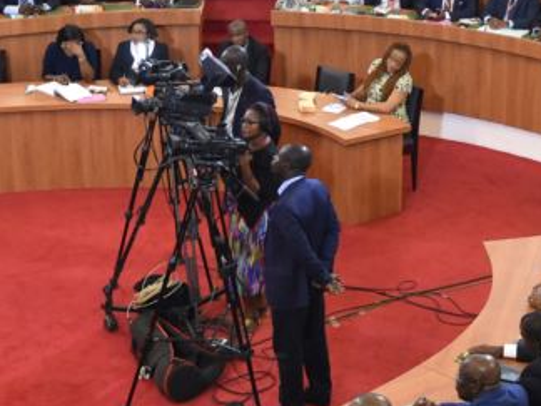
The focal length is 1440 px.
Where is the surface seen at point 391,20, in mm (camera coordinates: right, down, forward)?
(1163, -1750, 13721)

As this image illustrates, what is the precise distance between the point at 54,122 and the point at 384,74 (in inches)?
112

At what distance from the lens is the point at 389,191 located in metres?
11.9

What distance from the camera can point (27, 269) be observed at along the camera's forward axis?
11.1 meters

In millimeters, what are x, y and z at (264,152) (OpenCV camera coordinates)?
(-34, -335, 9632)

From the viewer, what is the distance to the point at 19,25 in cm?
1348

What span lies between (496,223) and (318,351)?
348 cm

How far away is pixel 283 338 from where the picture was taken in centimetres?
850

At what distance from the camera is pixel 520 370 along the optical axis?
748cm

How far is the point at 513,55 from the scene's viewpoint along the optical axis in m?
13.2

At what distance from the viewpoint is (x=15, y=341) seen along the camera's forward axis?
10024mm

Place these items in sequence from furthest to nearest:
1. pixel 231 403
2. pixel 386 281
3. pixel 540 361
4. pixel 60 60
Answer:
pixel 60 60
pixel 386 281
pixel 231 403
pixel 540 361

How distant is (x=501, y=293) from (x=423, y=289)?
225 centimetres

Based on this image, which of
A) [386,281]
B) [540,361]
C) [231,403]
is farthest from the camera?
[386,281]

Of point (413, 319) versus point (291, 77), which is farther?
point (291, 77)

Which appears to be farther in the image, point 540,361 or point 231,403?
point 231,403

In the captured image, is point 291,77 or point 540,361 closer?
point 540,361

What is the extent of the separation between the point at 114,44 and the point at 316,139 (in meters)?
2.84

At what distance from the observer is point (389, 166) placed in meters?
11.8

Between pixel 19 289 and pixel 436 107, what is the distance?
15.9 feet

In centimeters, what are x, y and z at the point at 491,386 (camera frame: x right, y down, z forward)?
(103, 86, 665)

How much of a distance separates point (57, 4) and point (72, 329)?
16.1ft

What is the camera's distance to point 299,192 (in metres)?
8.28
